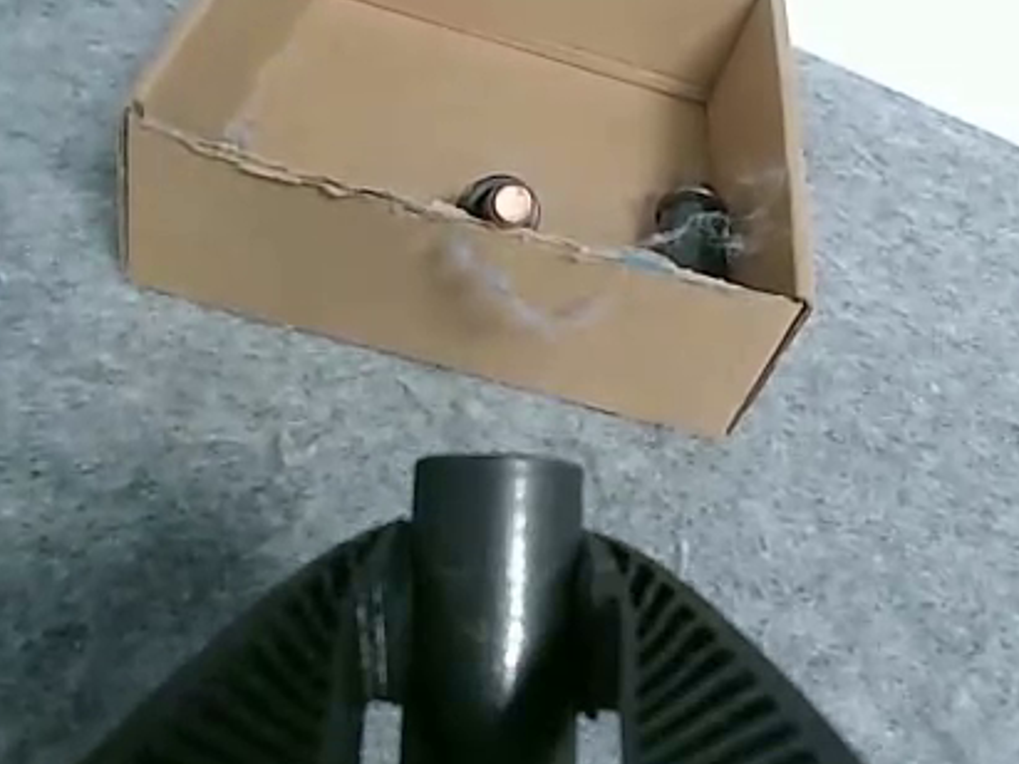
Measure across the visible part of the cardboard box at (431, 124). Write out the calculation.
True span ≈ 14.9 cm
Edges: (168, 39), (807, 247)
Span in pixels = √((807 − 168)² + (247 − 39)²) = 672 px
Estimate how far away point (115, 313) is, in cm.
25.3
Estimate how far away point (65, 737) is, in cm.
18.8
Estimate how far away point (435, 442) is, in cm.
25.2
